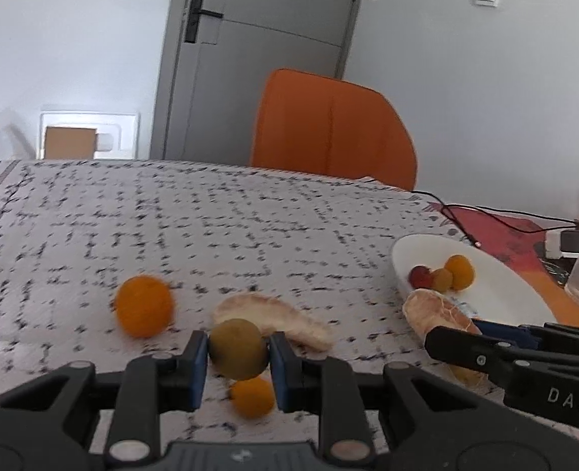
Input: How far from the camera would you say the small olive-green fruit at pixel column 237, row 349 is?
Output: ~5.2 in
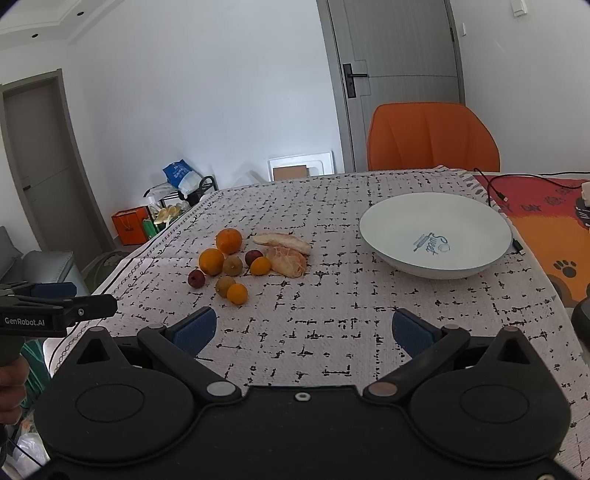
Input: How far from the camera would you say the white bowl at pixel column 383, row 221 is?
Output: ~15.2 in
